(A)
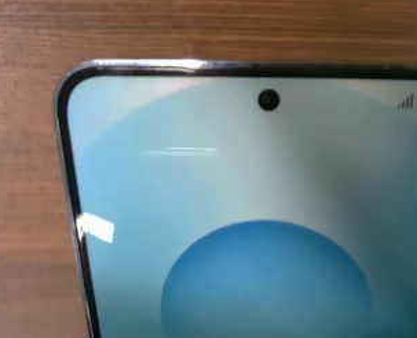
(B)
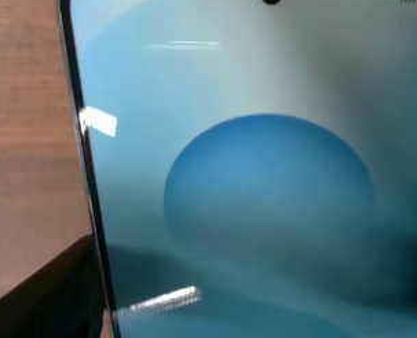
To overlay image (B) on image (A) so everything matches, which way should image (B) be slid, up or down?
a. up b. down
b
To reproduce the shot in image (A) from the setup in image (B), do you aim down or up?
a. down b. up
b
